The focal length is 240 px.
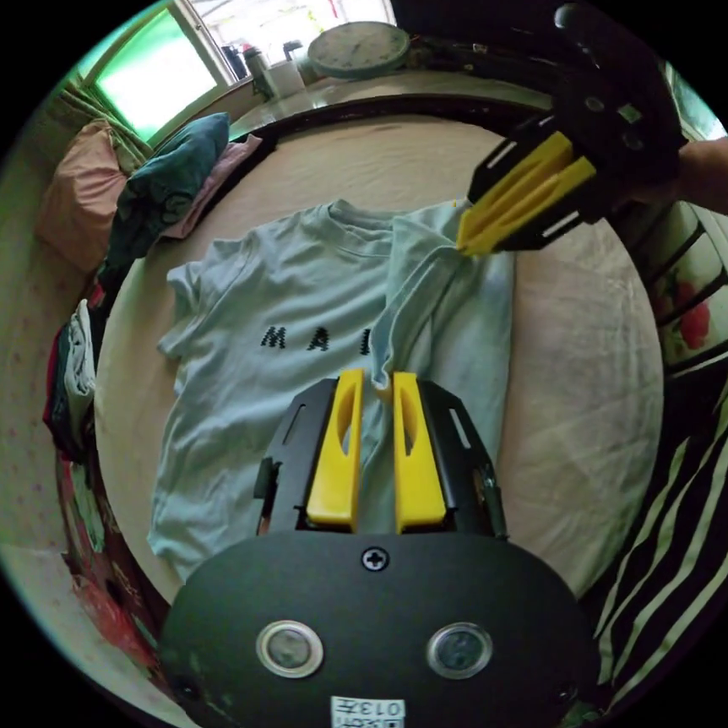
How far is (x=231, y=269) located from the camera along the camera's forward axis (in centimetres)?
23.9

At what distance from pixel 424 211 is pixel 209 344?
25.2 cm

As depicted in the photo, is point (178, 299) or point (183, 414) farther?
point (178, 299)

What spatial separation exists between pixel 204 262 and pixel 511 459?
1.193 feet

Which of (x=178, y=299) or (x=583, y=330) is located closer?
(x=583, y=330)

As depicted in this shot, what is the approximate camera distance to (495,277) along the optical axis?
6.82 inches

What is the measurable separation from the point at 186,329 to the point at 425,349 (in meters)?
0.253

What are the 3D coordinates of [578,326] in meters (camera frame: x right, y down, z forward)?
(0.181, -0.034, 0.150)

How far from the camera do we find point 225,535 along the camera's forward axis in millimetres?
170

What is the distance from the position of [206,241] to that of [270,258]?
186 millimetres

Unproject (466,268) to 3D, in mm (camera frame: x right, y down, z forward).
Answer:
(84, -79, 178)

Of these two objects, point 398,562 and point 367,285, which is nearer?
point 398,562

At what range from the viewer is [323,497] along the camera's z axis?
64mm

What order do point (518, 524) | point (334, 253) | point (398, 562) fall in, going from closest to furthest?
point (398, 562) → point (518, 524) → point (334, 253)

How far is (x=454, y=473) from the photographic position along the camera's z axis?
0.224 ft

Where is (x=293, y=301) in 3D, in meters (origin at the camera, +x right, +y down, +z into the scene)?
(-0.067, -0.059, 0.217)

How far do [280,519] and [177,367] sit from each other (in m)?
0.277

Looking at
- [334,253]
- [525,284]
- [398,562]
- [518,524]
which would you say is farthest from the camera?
[334,253]

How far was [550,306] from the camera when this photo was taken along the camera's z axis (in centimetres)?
16.1

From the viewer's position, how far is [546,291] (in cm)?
16.5

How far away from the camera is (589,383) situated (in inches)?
5.40

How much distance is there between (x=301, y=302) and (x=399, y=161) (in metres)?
0.242

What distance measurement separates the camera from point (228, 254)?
251 mm
